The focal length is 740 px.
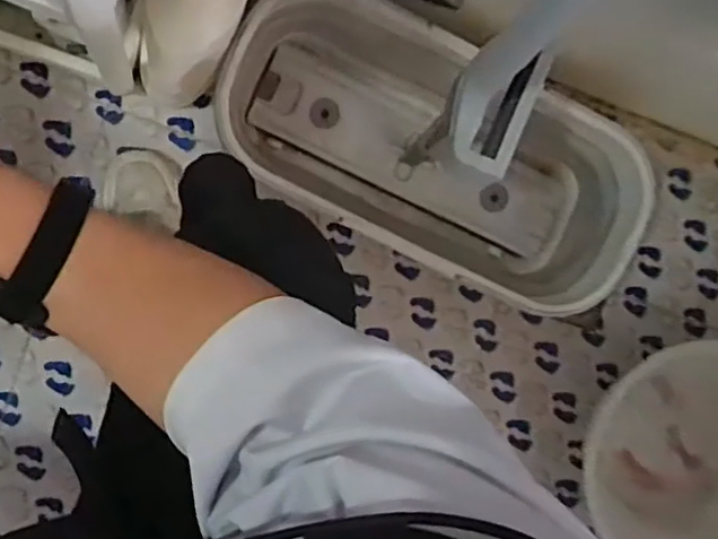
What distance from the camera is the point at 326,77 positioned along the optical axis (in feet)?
3.147

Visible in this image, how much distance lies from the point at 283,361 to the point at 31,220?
0.502 feet

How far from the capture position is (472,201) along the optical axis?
1.055m

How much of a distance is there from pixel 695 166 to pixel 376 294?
54.1 centimetres

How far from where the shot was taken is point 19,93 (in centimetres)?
90.3

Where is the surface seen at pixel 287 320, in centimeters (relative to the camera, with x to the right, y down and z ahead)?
(-4.1, 2.8, 40.9)

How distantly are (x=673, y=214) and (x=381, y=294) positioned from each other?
47.2 cm

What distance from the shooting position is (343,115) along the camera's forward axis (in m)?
0.985

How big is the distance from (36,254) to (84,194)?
0.142 ft

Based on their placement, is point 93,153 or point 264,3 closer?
point 264,3

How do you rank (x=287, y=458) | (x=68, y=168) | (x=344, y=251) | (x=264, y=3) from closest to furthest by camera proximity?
1. (x=287, y=458)
2. (x=264, y=3)
3. (x=68, y=168)
4. (x=344, y=251)

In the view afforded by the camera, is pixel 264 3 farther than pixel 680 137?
No

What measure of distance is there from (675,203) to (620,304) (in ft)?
0.575

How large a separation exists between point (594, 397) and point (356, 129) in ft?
1.766

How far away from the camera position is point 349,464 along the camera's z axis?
1.153 ft

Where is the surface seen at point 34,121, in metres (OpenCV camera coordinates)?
(-0.422, -0.193, 0.909)

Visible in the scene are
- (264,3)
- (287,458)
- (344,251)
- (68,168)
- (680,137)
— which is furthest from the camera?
(680,137)

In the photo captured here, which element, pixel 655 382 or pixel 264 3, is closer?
pixel 264 3

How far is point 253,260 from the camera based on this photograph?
63.8 centimetres

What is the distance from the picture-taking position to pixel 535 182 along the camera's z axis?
3.453 ft

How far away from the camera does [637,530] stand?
43.02 inches

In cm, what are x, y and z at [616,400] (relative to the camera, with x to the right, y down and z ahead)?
(36.4, 18.8, 112.0)

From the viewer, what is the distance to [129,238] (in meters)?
0.387
